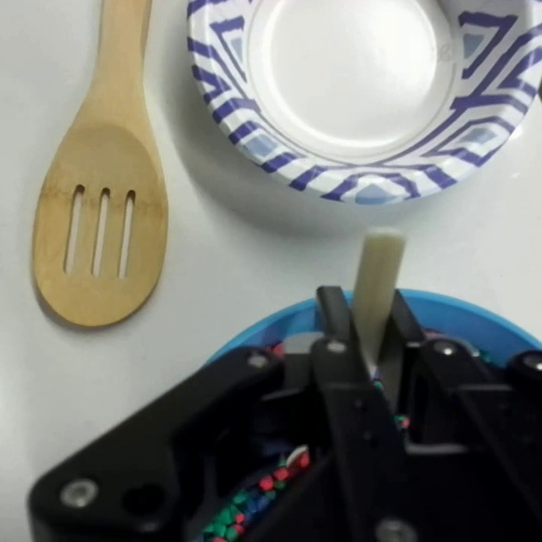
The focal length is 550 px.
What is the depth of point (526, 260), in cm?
26.0
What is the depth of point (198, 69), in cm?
22.7
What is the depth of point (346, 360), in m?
0.123
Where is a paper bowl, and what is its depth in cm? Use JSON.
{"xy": [354, 83], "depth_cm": 25.9}
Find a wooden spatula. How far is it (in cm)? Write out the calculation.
Location: (102, 161)
Endpoints: (52, 161), (160, 165)
Apparent size = sqrt((160 - 52)^2 + (165 - 161)^2) = 108 px
Physical size ≈ 4.9 cm
Distance = focal length * physical size / apparent size = 550 * 4.9 / 108 = 25.0 cm
